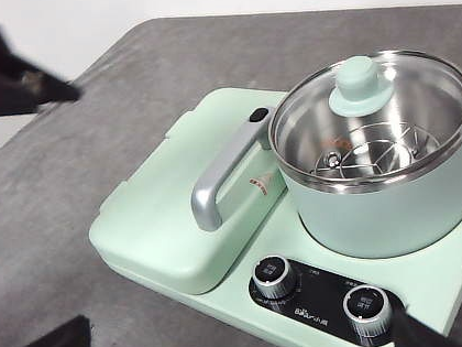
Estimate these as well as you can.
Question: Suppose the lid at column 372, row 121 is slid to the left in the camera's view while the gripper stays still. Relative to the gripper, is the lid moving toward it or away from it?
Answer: toward it

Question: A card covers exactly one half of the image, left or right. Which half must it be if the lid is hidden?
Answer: right

